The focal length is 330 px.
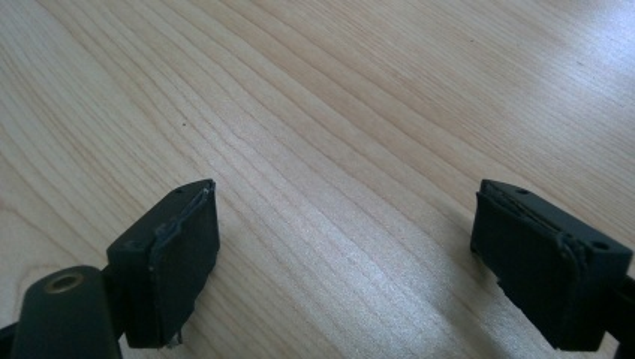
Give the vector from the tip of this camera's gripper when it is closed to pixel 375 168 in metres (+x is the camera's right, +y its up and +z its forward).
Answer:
(0.012, 0.010, 0.004)

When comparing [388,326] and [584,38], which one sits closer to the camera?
[388,326]

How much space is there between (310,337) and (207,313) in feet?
0.10

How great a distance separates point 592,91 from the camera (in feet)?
0.44

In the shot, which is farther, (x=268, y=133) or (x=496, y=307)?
(x=268, y=133)

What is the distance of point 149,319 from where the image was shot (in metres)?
0.06

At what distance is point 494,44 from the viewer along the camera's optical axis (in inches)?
5.78

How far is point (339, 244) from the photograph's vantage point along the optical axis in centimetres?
10.3

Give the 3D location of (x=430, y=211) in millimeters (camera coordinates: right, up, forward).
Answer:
(38, -11, 108)

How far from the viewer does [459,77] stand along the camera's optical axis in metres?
0.14

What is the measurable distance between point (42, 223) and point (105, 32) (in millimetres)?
96

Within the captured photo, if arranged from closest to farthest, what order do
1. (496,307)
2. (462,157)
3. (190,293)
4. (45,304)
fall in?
(45,304) < (190,293) < (496,307) < (462,157)

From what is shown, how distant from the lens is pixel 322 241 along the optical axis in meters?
0.10

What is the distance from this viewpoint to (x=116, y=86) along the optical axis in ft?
0.45

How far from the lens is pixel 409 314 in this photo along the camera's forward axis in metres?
0.09

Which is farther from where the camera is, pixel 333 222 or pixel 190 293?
pixel 333 222

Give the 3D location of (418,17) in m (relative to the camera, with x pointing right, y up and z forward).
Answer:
(0.049, 0.078, 0.156)

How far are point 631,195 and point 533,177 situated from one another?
0.103 ft

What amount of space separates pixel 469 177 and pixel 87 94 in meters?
0.15

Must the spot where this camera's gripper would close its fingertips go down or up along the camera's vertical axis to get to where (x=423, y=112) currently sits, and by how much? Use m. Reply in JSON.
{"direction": "up", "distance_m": 0.033}

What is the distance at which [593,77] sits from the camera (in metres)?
0.14

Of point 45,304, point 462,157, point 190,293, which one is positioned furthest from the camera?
point 462,157

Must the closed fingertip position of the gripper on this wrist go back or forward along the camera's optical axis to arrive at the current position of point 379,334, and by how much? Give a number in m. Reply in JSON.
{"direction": "back", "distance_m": 0.022}

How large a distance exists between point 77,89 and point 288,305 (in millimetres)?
125

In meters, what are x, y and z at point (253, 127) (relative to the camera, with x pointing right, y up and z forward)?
(-0.024, 0.020, 0.125)

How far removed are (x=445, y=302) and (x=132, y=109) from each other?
0.13 m

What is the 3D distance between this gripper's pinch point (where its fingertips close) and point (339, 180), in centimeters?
0.6
